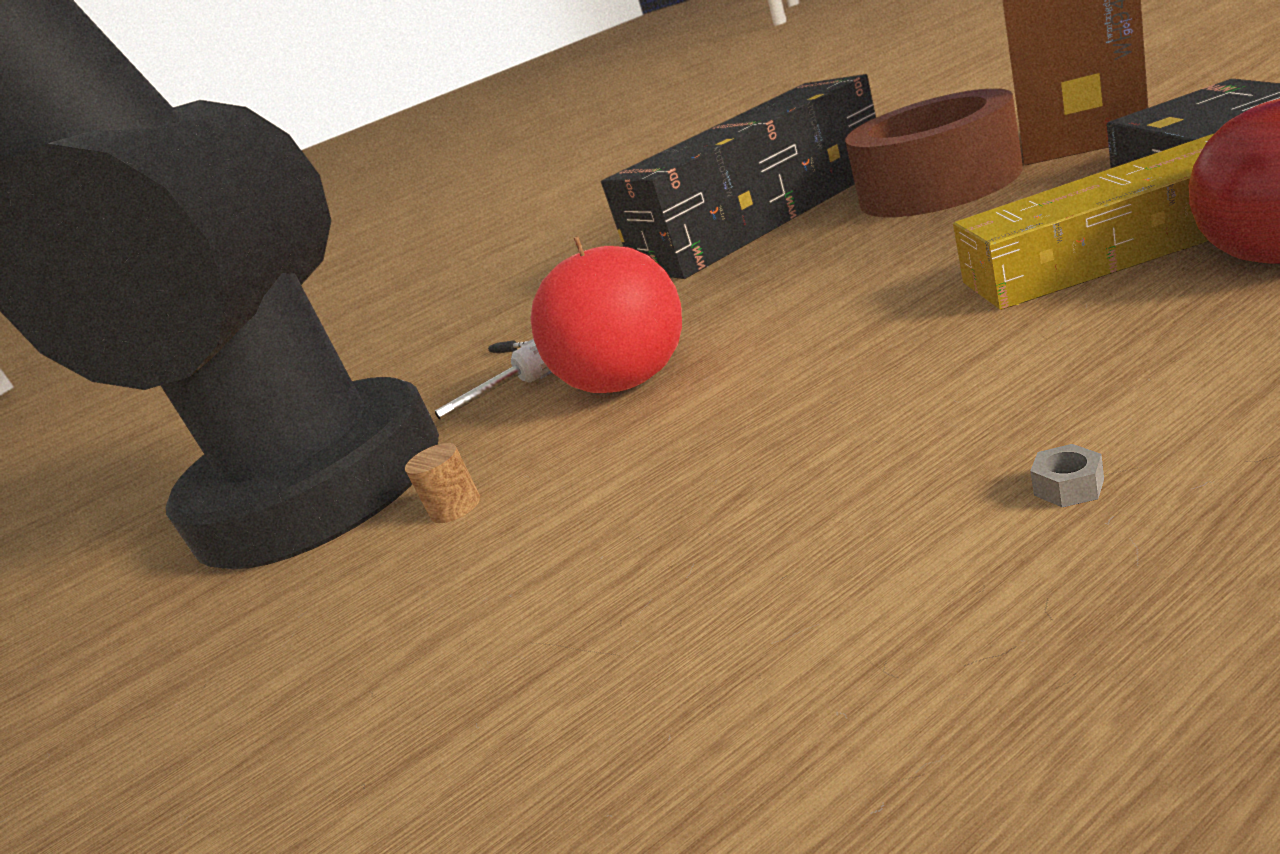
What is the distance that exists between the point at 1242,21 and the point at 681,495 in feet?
2.278

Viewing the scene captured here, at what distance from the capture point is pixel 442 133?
2.397m

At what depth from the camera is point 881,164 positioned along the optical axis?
0.567 m

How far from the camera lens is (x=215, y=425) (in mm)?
431

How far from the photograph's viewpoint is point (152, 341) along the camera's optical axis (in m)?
0.391

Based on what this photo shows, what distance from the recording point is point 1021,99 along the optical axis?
56.5 centimetres

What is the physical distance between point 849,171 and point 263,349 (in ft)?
1.474

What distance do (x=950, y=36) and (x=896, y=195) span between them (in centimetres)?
67.7

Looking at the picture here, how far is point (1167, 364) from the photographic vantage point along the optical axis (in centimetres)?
33.3

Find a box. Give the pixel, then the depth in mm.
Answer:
[740,176], 618 mm

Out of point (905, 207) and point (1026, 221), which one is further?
point (905, 207)

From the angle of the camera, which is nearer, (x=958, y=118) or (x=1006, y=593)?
(x=1006, y=593)

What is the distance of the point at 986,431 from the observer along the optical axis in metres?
0.334

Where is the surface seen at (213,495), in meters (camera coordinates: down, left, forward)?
(0.035, 0.215, 0.444)

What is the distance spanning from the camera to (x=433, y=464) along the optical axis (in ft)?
1.326

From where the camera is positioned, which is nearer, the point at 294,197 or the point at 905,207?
the point at 294,197

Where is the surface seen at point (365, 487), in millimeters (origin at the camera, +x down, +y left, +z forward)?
(30, 136, 436)

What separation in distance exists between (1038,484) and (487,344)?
425 millimetres
